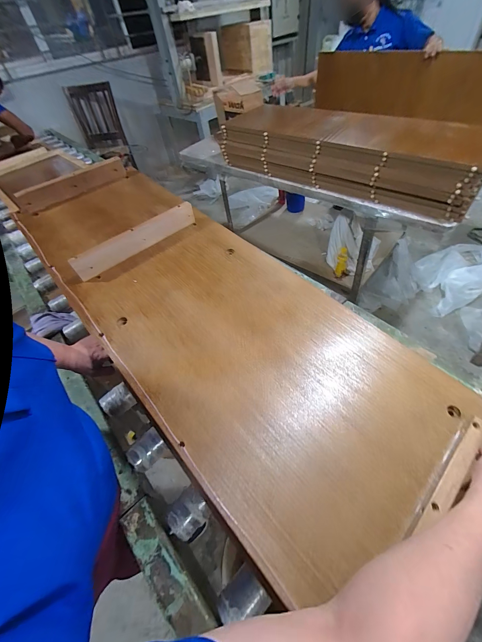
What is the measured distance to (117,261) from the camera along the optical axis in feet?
2.055

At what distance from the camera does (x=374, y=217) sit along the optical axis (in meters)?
1.085

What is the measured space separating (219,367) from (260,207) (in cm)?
212.8

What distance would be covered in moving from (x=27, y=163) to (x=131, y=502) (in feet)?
5.951

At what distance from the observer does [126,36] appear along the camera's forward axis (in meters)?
1.902

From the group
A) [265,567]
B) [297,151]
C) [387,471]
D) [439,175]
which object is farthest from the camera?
[297,151]

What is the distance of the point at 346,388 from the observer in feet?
1.475

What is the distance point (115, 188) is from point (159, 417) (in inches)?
29.12

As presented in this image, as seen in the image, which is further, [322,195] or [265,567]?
[322,195]

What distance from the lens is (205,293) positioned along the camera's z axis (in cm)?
57.6

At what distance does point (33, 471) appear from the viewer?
0.749ft

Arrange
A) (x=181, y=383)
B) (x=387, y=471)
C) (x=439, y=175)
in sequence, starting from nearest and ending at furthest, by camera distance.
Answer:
1. (x=387, y=471)
2. (x=181, y=383)
3. (x=439, y=175)

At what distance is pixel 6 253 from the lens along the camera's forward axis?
3.548 ft

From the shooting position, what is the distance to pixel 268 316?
0.543 meters

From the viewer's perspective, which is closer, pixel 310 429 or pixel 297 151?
pixel 310 429

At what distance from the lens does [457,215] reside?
882mm

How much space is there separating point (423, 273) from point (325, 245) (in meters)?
0.645

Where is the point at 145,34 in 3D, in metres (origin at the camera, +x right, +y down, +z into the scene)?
(-0.662, -2.017, 1.788)

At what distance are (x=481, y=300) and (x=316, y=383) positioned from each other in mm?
1676

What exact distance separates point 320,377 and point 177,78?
8.495ft

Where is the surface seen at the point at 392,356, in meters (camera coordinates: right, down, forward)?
(0.273, 0.061, 0.472)

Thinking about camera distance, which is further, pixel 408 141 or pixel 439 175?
pixel 408 141

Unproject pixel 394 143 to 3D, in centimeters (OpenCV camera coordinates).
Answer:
(59.2, -68.4, 95.3)
